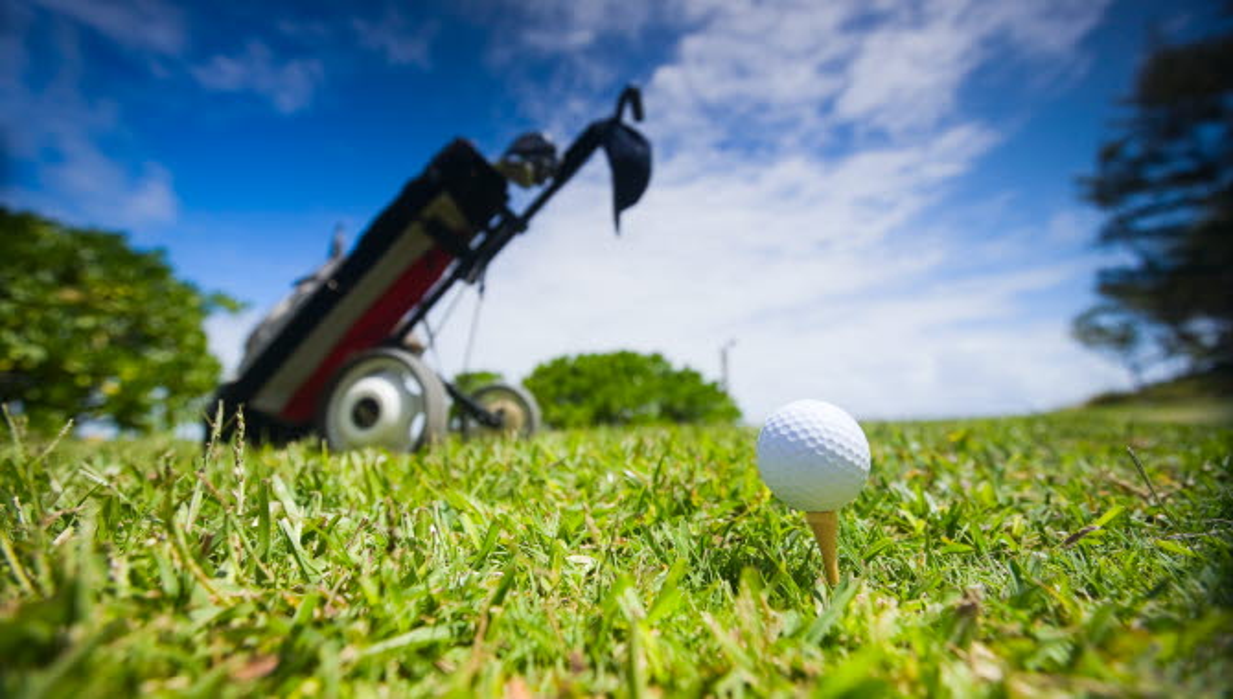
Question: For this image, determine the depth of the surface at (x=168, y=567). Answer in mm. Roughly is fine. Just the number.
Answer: 197

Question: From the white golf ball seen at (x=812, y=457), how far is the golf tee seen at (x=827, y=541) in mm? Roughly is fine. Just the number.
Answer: 31

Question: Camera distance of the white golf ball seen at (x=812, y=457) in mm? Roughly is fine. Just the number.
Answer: 235

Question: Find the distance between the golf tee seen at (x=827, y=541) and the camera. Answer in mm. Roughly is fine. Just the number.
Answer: 232

